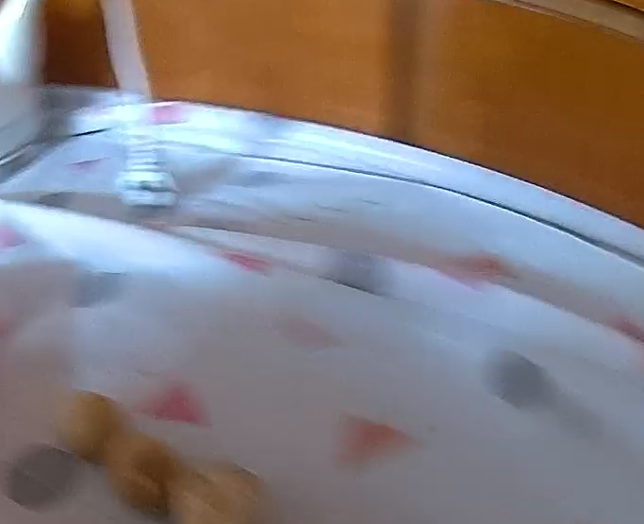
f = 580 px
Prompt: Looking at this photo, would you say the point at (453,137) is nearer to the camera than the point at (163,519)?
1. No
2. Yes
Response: 1

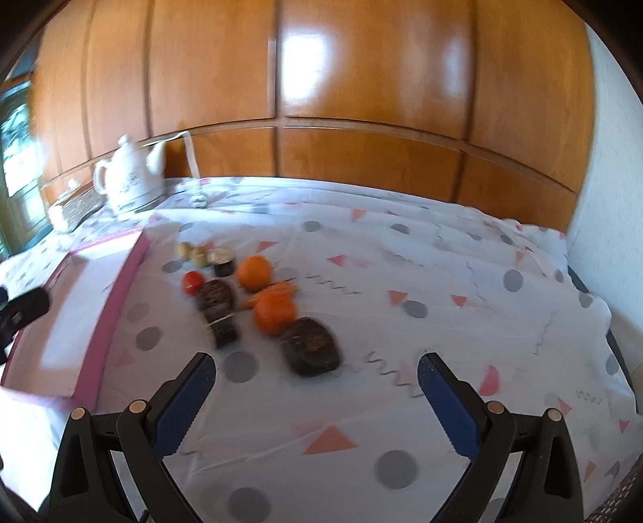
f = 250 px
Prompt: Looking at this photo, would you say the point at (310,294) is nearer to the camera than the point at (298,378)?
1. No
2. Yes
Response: 1

